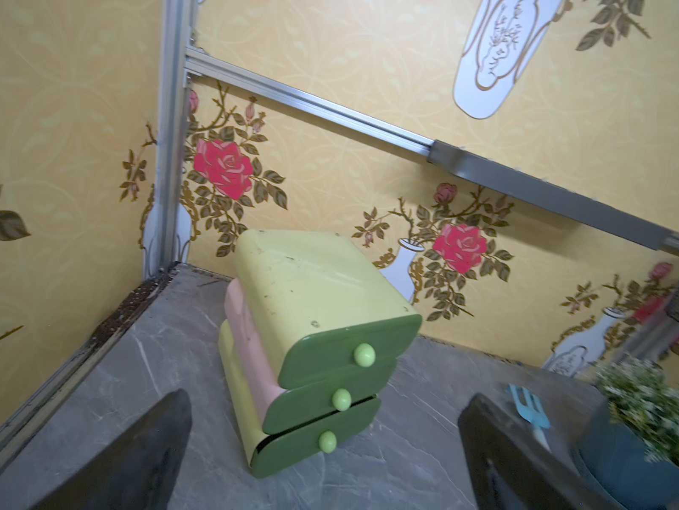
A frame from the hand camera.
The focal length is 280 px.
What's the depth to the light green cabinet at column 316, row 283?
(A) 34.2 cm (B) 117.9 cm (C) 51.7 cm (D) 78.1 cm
(A) 34.2 cm
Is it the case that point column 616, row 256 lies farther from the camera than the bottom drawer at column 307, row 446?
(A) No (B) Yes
(B) Yes
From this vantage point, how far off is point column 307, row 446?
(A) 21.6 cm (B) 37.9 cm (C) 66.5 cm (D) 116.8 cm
(B) 37.9 cm
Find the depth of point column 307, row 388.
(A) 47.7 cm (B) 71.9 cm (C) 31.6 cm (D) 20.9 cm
(C) 31.6 cm
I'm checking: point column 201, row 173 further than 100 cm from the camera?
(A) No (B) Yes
(A) No
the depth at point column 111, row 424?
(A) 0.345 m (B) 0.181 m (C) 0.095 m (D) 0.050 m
(A) 0.345 m
